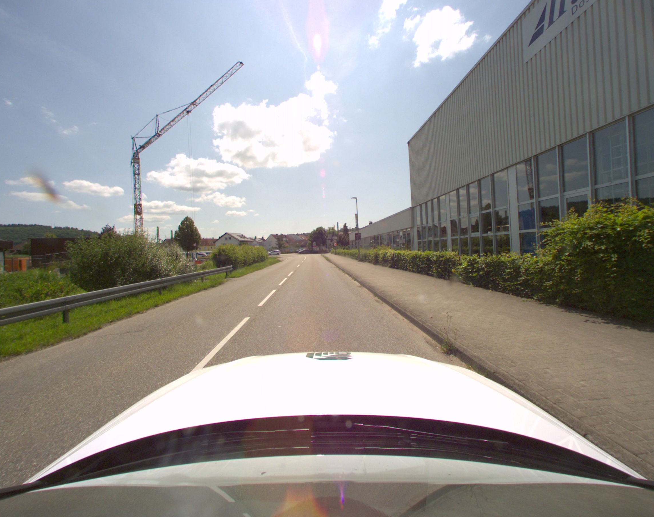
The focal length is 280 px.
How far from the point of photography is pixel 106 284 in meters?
9.59

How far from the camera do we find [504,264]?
287 inches

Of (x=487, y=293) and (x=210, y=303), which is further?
(x=210, y=303)

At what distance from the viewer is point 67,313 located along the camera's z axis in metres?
6.55

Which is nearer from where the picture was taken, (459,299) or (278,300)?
(459,299)

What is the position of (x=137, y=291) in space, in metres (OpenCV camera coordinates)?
(-6.28, 1.07, 9.11)

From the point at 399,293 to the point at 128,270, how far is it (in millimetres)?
9720

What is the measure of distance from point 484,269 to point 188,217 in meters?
75.9

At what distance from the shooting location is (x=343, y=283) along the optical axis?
12.2 metres

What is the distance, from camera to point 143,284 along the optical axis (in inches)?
365

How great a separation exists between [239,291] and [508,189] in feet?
37.4

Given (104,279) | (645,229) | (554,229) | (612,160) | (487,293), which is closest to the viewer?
(645,229)

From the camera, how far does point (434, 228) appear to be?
17.9 m

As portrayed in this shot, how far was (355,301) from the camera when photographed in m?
8.02

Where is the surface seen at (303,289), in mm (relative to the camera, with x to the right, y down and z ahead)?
(-905, 1151, 10595)

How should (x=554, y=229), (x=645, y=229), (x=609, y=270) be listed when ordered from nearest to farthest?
(x=645, y=229) < (x=609, y=270) < (x=554, y=229)

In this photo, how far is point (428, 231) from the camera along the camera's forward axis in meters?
18.7

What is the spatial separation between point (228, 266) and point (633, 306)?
18.3m

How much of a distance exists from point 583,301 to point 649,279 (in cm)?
111

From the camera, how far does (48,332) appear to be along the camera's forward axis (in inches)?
215

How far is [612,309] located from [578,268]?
0.76m

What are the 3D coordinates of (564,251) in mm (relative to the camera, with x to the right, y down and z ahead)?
(4484, -138, 5253)

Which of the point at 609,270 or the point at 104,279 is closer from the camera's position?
the point at 609,270
